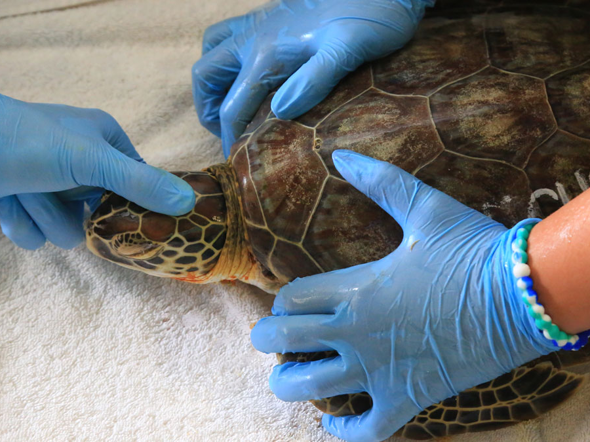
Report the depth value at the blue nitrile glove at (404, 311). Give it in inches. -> About 15.6 inches from the camera.
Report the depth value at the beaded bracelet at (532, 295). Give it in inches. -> About 13.9 inches from the camera.
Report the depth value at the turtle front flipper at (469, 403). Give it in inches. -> About 17.4 inches from the camera.
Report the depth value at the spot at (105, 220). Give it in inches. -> About 18.6 inches from the camera.
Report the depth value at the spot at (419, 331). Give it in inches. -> About 15.6 inches from the camera.
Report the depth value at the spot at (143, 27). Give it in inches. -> About 25.3 inches from the camera.
